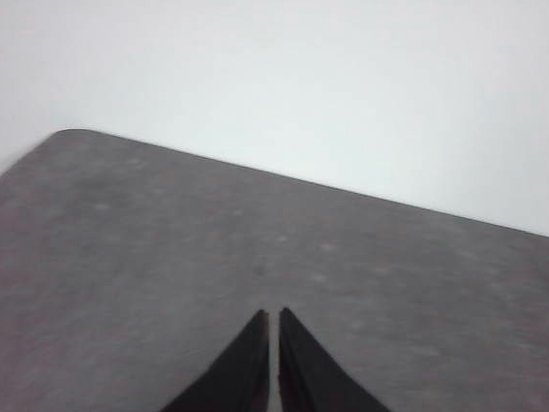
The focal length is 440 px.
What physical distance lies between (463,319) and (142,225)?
417mm

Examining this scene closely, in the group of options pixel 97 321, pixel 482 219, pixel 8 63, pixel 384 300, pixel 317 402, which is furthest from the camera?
pixel 482 219

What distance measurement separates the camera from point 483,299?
0.601 m

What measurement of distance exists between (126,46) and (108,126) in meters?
0.134

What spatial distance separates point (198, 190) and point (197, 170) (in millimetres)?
65

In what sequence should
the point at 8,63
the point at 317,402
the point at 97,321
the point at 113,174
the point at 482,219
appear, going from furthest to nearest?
the point at 482,219
the point at 8,63
the point at 113,174
the point at 97,321
the point at 317,402

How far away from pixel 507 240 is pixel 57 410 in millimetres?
736

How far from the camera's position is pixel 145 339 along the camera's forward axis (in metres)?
0.400

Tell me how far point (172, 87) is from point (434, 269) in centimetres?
48.2

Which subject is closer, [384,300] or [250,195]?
[384,300]

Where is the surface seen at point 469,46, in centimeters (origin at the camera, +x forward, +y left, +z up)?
(67.1, -29.3, 24.0)

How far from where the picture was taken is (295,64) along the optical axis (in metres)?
0.681

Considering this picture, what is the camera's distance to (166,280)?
473 millimetres

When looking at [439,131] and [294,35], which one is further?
[439,131]

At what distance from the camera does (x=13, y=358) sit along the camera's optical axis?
35.1cm

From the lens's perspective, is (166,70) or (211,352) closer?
(211,352)

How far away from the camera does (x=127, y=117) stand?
718mm

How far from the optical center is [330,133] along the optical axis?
0.736 meters

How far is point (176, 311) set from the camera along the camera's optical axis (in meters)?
0.438

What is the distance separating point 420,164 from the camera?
30.23 inches

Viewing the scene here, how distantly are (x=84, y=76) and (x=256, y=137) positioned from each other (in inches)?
10.99

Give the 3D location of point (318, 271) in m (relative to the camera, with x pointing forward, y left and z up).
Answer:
(0.556, -0.055, -0.084)

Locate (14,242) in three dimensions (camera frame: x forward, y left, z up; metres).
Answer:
(0.463, 0.273, -0.039)
